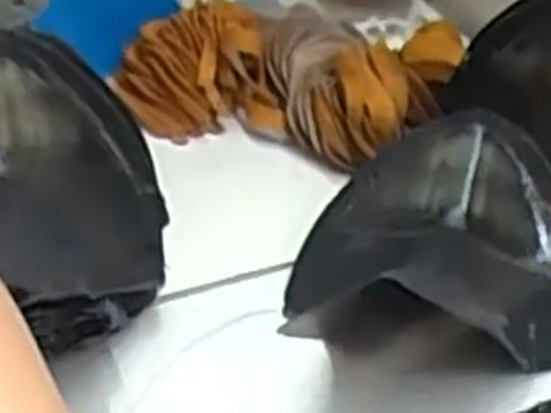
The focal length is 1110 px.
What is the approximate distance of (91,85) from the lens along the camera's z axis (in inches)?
23.79

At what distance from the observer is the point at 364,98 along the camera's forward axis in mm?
730

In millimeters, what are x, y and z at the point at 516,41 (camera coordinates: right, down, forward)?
(142, -98, 659)

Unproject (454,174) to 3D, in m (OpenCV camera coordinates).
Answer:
(0.100, -0.018, 0.631)

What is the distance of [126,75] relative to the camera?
804mm

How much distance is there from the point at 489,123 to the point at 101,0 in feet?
1.105

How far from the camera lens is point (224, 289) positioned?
26.01 inches

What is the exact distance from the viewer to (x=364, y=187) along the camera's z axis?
0.663 m

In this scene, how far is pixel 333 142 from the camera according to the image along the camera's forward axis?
0.762m

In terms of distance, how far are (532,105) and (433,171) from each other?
0.075 m

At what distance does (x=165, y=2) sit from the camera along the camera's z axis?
2.816 feet

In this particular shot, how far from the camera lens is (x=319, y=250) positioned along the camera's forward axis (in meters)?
0.662

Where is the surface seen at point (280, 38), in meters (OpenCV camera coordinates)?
(0.004, -0.126, 0.824)

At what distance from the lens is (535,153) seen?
0.632 metres
